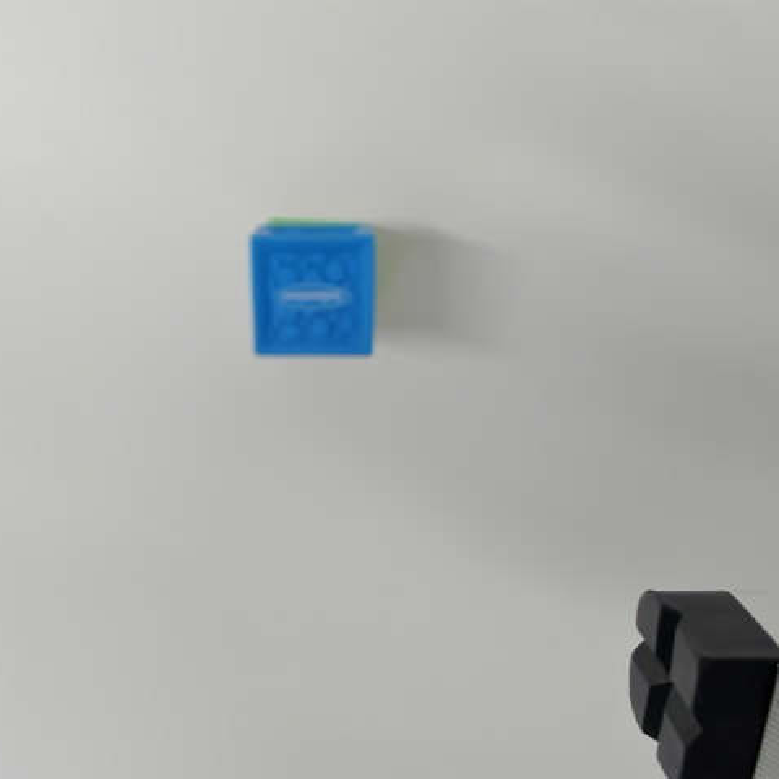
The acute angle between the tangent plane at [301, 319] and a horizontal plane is 2°.
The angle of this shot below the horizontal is 74°.
